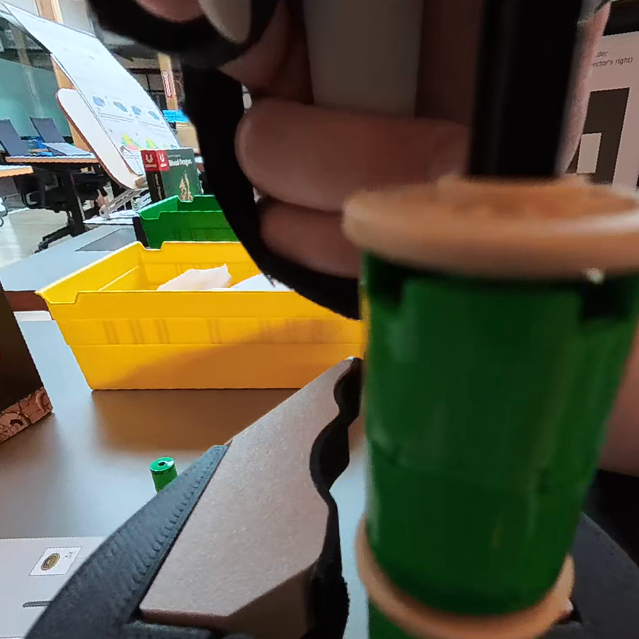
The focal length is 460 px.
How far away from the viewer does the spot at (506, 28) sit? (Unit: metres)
0.040 m
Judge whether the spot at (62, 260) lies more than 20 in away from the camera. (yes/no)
yes
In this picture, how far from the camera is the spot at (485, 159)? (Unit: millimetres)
43 mm
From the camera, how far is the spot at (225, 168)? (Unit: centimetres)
11.2 cm
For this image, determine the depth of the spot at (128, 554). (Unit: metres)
0.071 m
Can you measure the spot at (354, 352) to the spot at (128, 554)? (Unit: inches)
14.4 in
